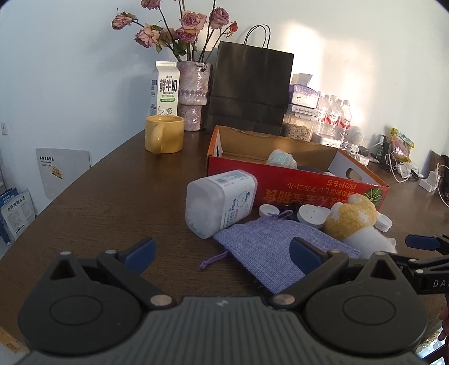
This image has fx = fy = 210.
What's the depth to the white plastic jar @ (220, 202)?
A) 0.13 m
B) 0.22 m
B
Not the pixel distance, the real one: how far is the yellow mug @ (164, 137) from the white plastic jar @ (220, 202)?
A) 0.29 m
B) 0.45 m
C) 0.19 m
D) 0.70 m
A
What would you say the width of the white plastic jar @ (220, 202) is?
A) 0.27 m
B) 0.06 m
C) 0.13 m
B
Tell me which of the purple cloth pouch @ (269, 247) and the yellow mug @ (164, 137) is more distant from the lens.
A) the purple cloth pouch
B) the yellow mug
B
